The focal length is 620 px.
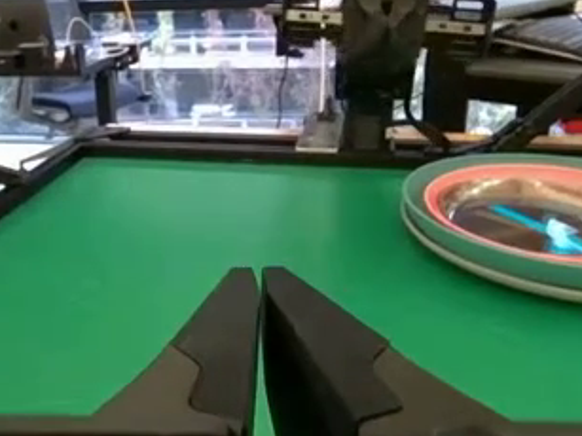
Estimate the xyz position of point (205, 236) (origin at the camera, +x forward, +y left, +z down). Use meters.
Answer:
(0.543, 0.077, 0.016)

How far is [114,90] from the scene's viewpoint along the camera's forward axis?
7.244 feet

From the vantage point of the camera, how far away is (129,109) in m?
2.77

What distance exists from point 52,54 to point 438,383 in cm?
201.4

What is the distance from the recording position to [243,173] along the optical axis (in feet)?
2.30

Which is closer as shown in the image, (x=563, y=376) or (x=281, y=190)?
(x=563, y=376)

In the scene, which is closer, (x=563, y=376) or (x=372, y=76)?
(x=563, y=376)

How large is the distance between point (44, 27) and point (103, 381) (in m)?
1.78

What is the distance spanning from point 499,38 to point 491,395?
826 mm

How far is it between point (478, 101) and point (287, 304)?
1.06m

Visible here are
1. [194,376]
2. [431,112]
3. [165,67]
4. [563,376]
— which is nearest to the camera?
[194,376]

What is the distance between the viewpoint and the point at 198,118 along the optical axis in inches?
116.41

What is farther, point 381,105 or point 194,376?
point 381,105

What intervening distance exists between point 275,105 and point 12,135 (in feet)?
4.85

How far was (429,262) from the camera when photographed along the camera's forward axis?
50.9 cm

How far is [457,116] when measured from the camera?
43.46 inches

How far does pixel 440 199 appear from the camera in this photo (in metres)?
0.57

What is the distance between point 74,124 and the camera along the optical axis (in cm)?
283.2

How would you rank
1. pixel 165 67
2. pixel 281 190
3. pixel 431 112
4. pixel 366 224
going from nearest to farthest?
pixel 366 224 → pixel 281 190 → pixel 431 112 → pixel 165 67

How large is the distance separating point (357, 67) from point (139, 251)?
32.3 centimetres

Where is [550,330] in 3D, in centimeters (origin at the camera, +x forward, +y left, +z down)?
(42.7, -16.4, 7.2)

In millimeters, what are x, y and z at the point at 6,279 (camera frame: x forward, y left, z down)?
(464, 226, 50)

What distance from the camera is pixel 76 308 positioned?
430mm
